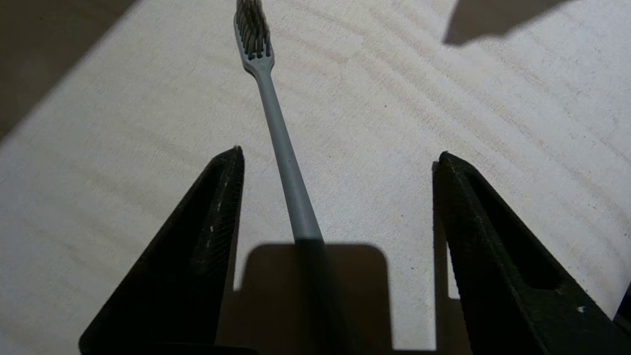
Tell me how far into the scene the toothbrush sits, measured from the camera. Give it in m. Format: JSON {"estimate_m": 0.12}
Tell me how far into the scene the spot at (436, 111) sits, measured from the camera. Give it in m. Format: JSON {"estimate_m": 0.12}
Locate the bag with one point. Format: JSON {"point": null}
